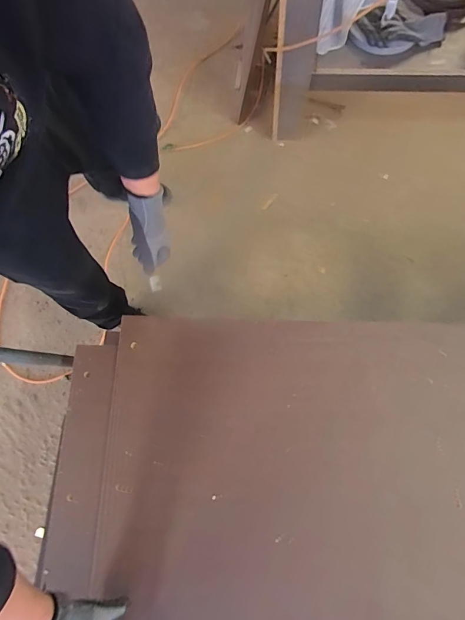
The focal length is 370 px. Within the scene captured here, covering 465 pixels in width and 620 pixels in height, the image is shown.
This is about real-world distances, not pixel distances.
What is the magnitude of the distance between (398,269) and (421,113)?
0.670 m

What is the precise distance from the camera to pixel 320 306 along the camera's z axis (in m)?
1.341

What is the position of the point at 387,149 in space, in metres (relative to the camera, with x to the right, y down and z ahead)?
(0.634, -0.660, 1.500)

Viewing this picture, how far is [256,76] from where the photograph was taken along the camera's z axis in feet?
5.225

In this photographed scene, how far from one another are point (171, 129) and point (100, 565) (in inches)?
58.02

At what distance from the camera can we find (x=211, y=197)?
4.877 feet

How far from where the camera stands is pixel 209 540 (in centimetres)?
65.8

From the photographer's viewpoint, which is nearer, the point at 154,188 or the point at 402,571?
the point at 154,188

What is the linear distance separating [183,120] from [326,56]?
2.006 feet

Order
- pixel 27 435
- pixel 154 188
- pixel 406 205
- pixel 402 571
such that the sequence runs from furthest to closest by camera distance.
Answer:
pixel 406 205 → pixel 27 435 → pixel 402 571 → pixel 154 188

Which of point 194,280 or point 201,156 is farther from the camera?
point 201,156

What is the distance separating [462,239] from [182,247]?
1.096 meters

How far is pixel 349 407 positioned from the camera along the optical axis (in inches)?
27.77

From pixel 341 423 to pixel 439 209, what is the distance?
1.182 meters

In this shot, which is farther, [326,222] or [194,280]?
[326,222]

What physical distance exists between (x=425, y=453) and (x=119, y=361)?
61.6cm

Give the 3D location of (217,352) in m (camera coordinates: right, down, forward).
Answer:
(-0.030, 0.086, 0.738)

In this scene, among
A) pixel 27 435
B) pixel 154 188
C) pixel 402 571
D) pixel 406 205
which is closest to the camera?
pixel 154 188

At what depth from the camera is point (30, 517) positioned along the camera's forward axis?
1.241 metres

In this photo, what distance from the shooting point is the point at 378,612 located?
0.614 meters

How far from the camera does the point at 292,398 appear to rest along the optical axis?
717 millimetres

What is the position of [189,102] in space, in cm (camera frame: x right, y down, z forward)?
(-18.0, -87.8, 154.3)

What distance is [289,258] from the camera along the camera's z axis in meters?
1.433
